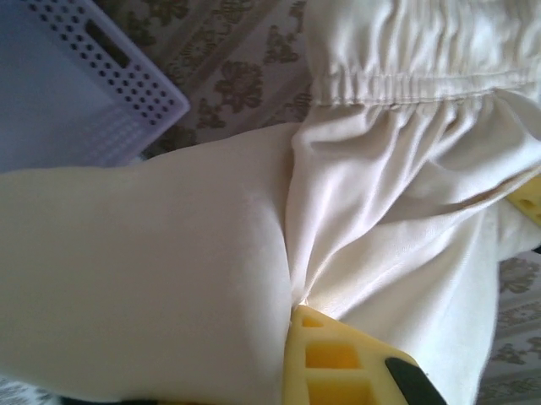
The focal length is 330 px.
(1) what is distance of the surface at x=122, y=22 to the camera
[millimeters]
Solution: Close to 436 millimeters.
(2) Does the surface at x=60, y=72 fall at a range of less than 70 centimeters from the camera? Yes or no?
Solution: yes
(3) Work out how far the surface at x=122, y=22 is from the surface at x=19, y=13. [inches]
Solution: It comes to 4.6 inches.
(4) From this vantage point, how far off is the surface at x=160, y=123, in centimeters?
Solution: Its depth is about 45.9 centimeters.
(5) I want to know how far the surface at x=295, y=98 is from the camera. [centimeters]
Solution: 40.9 centimeters, roughly.
